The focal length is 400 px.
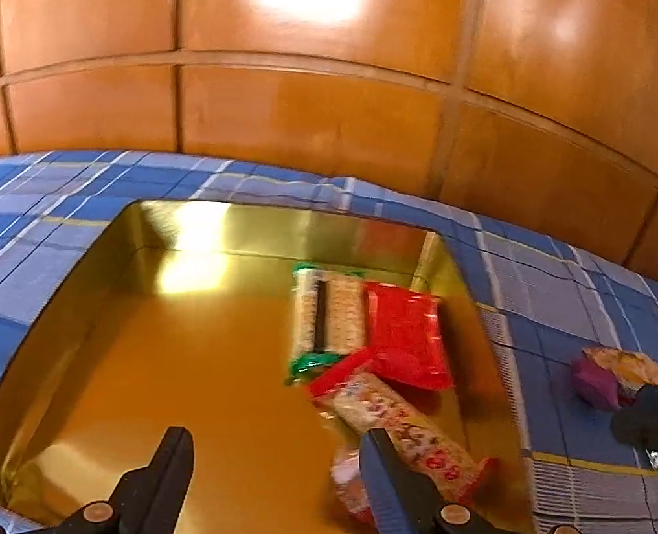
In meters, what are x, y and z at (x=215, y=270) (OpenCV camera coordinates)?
(-0.097, 0.002, 0.334)

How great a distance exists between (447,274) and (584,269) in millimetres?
319

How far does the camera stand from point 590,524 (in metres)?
0.187

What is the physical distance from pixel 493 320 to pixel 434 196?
27.0 centimetres

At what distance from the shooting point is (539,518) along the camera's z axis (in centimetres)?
19.0

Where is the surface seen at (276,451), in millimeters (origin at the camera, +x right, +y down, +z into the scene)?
(-29, 105, 210)

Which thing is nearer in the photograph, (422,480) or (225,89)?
(422,480)

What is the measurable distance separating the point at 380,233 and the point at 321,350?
13.5 centimetres

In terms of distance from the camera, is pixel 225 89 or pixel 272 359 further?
pixel 225 89

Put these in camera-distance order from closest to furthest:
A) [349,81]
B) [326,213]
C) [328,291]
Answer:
[328,291] → [326,213] → [349,81]

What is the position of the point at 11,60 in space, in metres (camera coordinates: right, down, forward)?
(-0.540, -0.412, 0.476)

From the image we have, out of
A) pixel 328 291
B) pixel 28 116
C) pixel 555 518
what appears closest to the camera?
pixel 555 518

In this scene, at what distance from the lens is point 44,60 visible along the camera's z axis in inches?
19.03

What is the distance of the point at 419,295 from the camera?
32.2 centimetres

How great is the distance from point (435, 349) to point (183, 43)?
515 millimetres

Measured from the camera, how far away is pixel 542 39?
414 millimetres

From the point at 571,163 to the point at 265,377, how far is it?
1.740 feet

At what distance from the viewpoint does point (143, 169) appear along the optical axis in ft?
1.643

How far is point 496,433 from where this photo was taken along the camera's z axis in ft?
0.653

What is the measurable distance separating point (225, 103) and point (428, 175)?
0.305 m

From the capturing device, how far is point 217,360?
0.257 m

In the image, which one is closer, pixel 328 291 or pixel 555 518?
pixel 555 518

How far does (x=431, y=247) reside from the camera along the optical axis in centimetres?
34.4
